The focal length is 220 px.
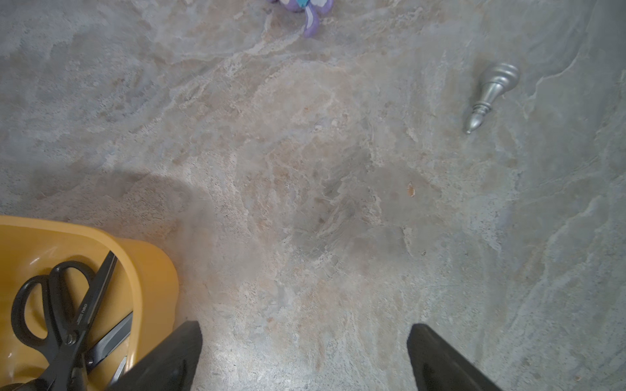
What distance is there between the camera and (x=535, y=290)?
196mm

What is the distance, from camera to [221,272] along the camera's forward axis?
0.202 metres

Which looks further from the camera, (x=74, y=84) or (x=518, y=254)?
(x=74, y=84)

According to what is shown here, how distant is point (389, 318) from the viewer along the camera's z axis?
195mm

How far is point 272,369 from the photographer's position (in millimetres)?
192

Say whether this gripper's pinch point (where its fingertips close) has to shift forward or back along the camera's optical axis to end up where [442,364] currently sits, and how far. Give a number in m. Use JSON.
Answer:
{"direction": "back", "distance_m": 0.023}

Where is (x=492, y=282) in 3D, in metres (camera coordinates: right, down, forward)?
(0.171, 0.064, 0.198)

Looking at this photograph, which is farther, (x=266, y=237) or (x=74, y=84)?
(x=74, y=84)

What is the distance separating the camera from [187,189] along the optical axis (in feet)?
0.694

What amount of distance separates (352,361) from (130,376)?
178mm

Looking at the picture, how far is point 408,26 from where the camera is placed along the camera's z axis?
0.226 metres

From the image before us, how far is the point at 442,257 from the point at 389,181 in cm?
8.0

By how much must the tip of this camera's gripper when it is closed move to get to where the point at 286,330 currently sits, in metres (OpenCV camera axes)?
(-0.016, 0.053, 0.100)

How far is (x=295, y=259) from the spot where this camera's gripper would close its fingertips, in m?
0.108

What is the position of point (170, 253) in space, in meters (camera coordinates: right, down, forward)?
(-0.124, 0.042, 0.205)

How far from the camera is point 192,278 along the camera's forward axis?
0.202 m

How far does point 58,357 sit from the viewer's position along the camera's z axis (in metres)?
0.178

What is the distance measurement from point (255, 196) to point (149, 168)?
108 mm

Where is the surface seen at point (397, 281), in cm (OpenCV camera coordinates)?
(8.5, 6.4, 19.9)

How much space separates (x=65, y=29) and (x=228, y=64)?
0.181m

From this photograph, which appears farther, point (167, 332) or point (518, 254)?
point (518, 254)

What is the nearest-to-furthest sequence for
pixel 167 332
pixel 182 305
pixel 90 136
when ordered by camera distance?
pixel 167 332, pixel 182 305, pixel 90 136

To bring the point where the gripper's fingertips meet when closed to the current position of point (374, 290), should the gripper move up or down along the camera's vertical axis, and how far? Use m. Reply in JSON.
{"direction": "down", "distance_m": 0.021}

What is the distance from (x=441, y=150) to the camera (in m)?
0.211

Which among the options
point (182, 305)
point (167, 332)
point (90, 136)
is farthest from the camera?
point (90, 136)

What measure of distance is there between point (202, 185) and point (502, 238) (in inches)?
11.19

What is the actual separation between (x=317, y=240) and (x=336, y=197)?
4.2 cm
